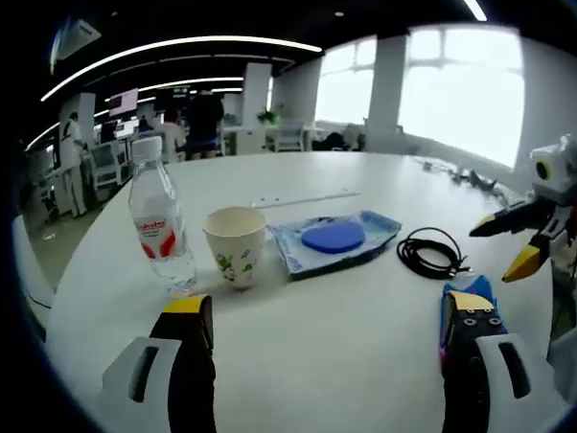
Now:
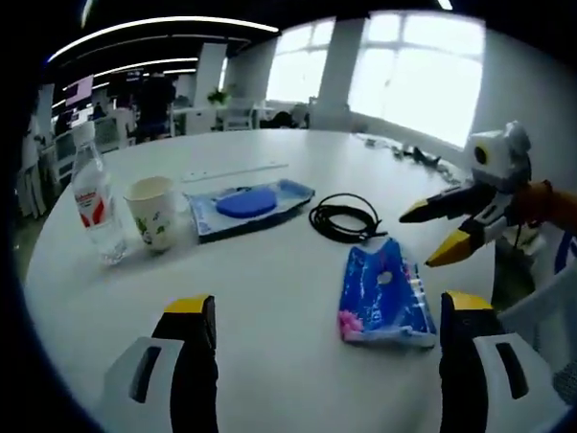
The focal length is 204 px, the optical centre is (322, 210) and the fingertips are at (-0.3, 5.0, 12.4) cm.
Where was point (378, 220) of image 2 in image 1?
[461, 256]
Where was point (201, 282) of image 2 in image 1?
[294, 324]
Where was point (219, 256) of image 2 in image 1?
[312, 296]
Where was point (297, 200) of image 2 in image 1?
[386, 235]
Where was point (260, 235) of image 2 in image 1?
[352, 272]
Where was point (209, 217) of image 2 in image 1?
[296, 252]
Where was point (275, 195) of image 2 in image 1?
[362, 229]
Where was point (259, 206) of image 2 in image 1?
[348, 241]
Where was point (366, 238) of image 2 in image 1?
[455, 274]
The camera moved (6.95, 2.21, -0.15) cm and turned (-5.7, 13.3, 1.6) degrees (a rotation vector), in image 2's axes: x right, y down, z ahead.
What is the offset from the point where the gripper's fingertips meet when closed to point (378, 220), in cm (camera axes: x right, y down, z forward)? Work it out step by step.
Same point in image 1: (461, 256)
Lens distortion: too large to triangulate
Depth ≈ 34.6 cm
Right of the camera ≈ 9.7 cm
Down from the camera ≈ 1.8 cm
Offset = (right, down, depth) − fingertips = (9.7, 1.8, 34.6) − (-0.3, 5.0, 12.4) = (10.0, -3.2, 22.2) cm
Is that point where the fingertips would close? no
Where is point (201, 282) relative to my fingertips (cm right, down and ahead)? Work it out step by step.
Same point in image 1: (294, 324)
Lens distortion: too large to triangulate
Depth ≈ 18.4 cm
Right of the camera ≈ -13.2 cm
Down from the camera ≈ 7.8 cm
Offset = (right, down, depth) − fingertips = (-13.2, 7.8, 18.4) − (-0.3, 5.0, 12.4) = (-12.9, 2.8, 6.0) cm
Is that point where the fingertips would close? no
